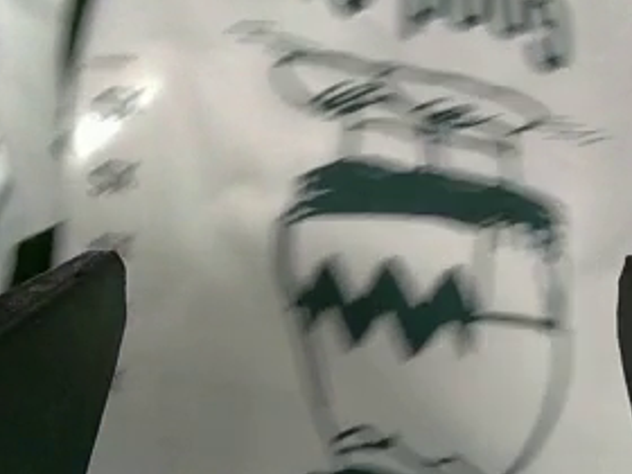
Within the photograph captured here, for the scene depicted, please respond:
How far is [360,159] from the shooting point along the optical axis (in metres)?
0.246

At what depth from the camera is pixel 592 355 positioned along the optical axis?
24.2 cm

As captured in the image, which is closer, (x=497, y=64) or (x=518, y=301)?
(x=518, y=301)

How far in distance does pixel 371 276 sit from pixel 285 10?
0.273 ft

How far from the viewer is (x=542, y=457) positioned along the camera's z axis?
24.1cm

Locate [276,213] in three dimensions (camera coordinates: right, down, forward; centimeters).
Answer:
(-1.0, -0.7, 24.1)

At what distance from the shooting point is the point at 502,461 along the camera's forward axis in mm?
243

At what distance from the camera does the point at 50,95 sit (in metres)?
0.325

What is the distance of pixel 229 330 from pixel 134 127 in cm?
6.0

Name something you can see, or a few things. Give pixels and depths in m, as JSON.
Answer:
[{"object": "white t-shirt", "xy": [439, 145], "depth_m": 0.252}]

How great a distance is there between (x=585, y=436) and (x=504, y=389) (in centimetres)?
2.6

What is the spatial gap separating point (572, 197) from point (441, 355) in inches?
2.53

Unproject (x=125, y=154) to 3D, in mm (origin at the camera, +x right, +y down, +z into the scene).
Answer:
(-51, -22, 243)

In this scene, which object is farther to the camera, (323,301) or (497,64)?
(497,64)

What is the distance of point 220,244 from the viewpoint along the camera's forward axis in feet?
0.798

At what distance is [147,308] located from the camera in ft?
0.801

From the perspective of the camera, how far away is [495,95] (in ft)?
0.874

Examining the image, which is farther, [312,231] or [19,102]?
[19,102]
